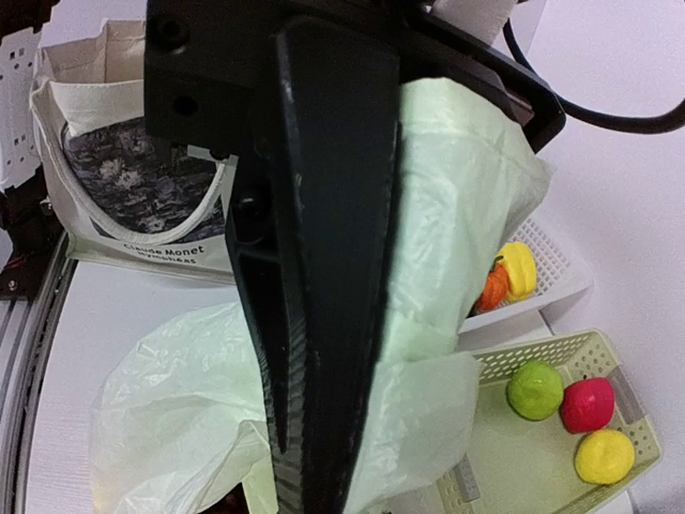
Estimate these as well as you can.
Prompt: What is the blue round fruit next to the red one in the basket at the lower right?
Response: It's green, not blue; it looks like an apple.

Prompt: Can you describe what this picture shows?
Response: A black robot gripper and a pale, thin plastic bag are seen over a white surface, with a printed tote bag on the left and baskets of colorful fruit-like items on the right.

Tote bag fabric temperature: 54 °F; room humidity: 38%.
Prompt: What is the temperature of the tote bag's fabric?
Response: The tote bag's fabric is at 54 °F.

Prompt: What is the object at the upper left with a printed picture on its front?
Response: A canvas tote bag

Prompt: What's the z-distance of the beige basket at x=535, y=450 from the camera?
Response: 361 millimetres

